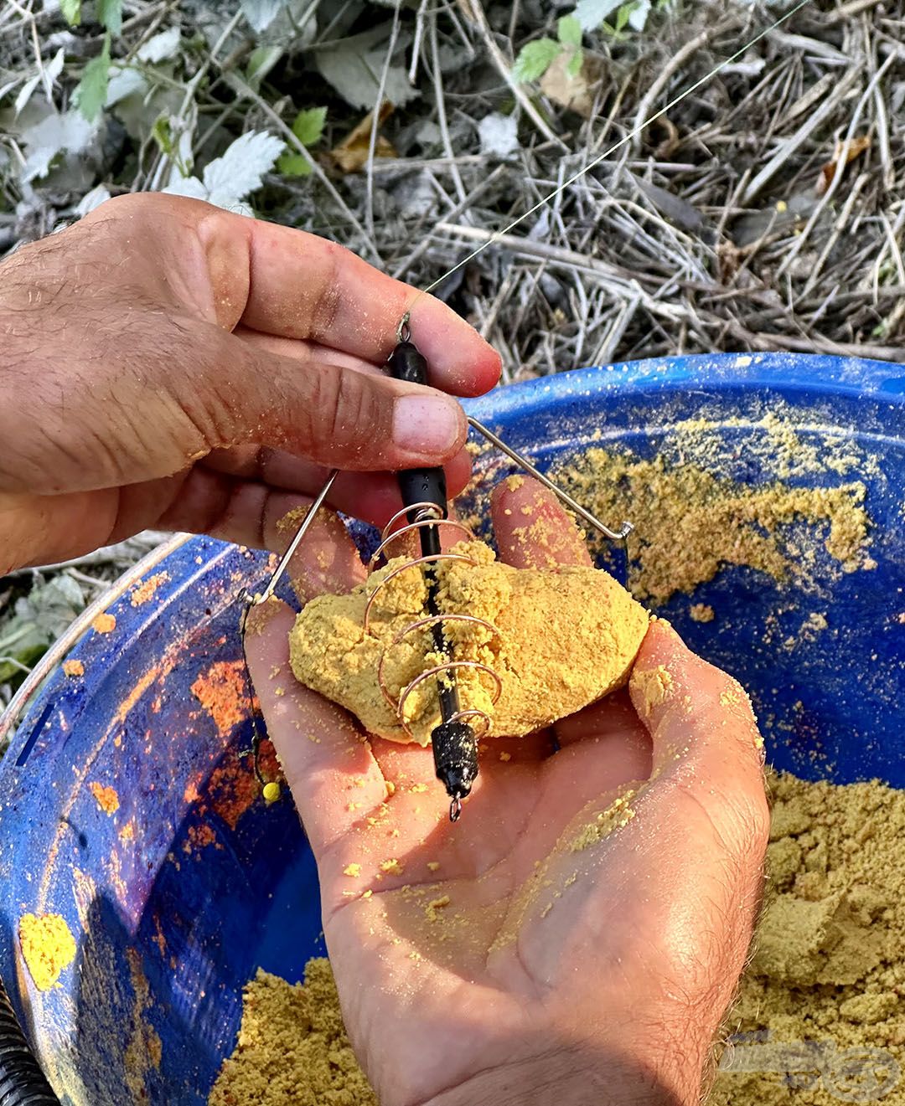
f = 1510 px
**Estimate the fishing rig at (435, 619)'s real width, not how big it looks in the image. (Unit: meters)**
~0.105 meters.

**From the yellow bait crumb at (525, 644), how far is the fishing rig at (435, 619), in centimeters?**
~2.9 centimeters.

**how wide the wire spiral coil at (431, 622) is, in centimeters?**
~3.5 centimeters.

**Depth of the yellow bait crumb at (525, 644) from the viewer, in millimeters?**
~411 millimeters.

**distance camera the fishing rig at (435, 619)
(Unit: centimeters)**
~39.6 centimeters.

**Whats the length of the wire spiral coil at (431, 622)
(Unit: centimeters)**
~5.9 centimeters.

